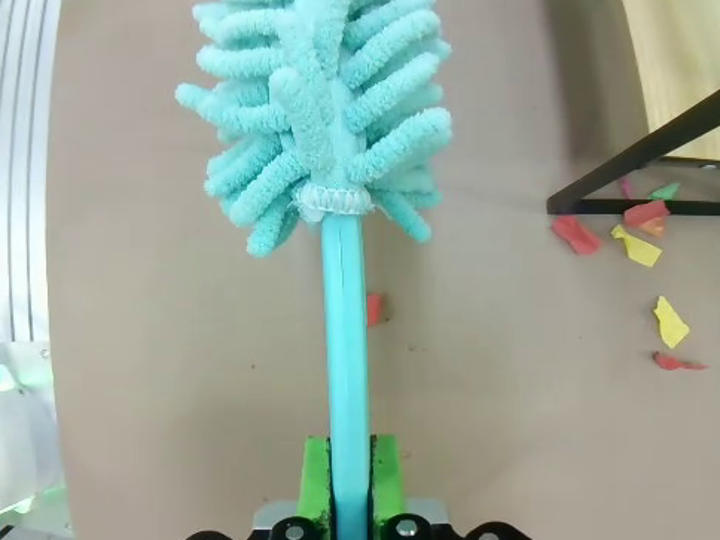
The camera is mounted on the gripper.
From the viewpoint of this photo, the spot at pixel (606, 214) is 0.343 m away.
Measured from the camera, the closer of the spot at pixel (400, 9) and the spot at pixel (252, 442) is the spot at pixel (400, 9).
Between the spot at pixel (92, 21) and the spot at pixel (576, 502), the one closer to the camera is the spot at pixel (576, 502).
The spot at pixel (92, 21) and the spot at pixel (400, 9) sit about 0.429 m from each other.
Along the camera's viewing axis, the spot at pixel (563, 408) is 0.343 m out.
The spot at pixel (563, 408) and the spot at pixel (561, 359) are 0.033 m apart.
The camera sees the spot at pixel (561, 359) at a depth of 0.345 m.
